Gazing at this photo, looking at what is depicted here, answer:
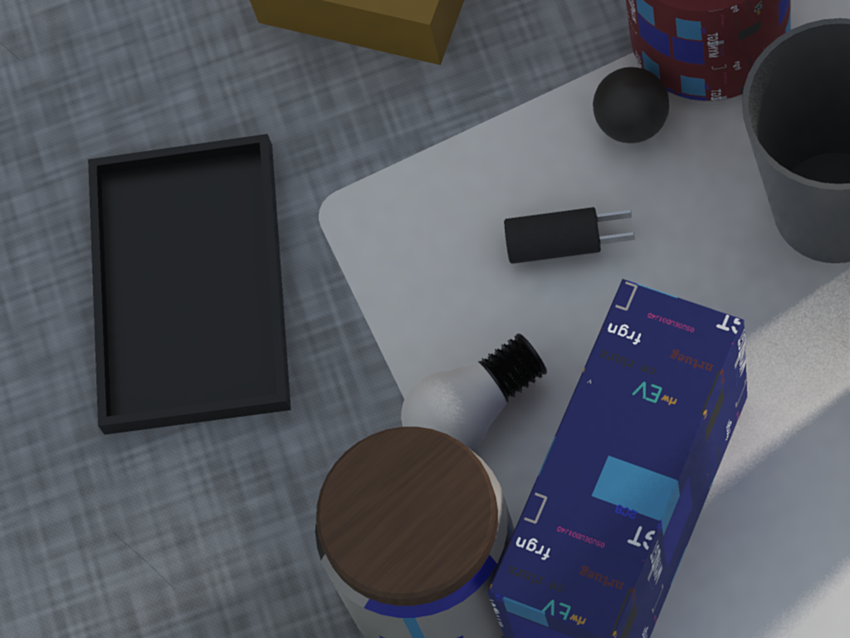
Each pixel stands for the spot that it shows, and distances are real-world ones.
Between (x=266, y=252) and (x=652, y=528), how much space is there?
0.296 meters

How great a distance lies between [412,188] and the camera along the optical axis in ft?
4.345

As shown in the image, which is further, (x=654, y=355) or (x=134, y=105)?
(x=134, y=105)

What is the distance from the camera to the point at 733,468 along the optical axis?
1240 mm

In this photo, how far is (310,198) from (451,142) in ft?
0.265

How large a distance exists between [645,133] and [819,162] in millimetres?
91

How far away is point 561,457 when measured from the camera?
1.147 metres

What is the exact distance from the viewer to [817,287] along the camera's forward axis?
1272mm

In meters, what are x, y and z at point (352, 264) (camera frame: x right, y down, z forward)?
(-0.038, -0.028, 1.312)

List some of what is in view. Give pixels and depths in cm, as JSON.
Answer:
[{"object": "bulb", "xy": [472, 392], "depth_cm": 123.3}, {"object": "jar", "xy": [413, 535], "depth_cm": 113.0}]

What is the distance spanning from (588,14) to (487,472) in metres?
0.311

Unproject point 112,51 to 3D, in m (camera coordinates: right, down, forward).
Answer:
(-0.173, -0.147, 1.382)

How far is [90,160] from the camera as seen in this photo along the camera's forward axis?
4.404 feet

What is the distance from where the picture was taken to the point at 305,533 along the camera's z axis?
1.258m

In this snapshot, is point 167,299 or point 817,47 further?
point 167,299

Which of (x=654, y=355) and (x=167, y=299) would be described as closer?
(x=654, y=355)

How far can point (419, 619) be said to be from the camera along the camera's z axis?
113.9 centimetres

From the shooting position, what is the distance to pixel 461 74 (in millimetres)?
1347
